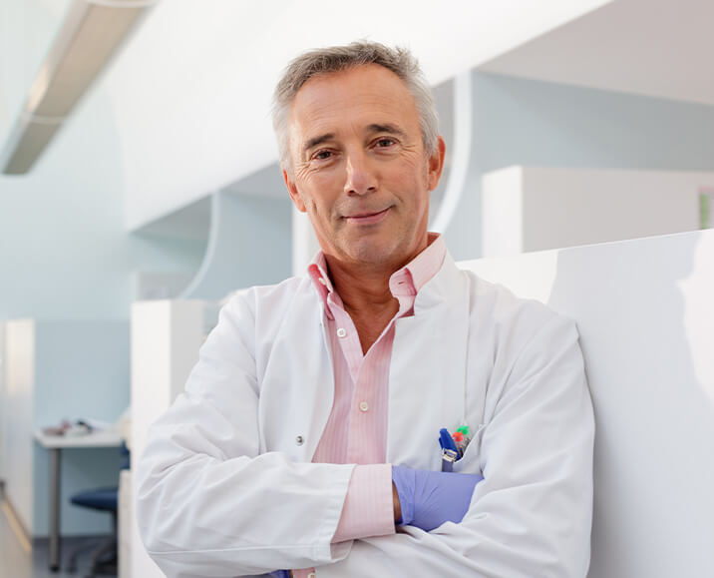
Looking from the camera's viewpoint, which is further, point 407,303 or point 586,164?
point 586,164

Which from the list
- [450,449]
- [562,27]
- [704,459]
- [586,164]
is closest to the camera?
[704,459]

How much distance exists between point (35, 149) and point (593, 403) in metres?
5.27

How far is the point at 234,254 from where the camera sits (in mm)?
5277

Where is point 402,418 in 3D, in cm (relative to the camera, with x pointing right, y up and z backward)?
(6, -18, -117)

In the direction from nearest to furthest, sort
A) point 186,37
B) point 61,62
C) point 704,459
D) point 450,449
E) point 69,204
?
point 704,459 → point 450,449 → point 61,62 → point 186,37 → point 69,204

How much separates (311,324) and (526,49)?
4.45 feet

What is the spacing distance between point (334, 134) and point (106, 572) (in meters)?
3.87

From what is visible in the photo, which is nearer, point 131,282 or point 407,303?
point 407,303

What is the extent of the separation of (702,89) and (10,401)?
546cm

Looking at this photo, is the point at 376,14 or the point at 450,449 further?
the point at 376,14

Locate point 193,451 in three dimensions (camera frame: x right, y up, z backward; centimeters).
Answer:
(-23, -23, -120)

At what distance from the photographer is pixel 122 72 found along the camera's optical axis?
7184 mm

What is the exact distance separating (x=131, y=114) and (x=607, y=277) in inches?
266

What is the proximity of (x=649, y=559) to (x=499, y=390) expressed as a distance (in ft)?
0.91

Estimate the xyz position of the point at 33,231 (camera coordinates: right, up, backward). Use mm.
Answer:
(-2833, 506, -7344)

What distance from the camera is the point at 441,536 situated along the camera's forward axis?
103 centimetres

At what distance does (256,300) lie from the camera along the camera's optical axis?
1371 millimetres

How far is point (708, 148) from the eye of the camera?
2928 millimetres

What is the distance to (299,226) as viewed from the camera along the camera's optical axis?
3.53 m

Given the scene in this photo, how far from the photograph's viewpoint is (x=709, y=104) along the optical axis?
2938 mm

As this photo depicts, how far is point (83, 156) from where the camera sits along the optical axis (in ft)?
24.8

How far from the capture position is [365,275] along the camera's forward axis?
132cm
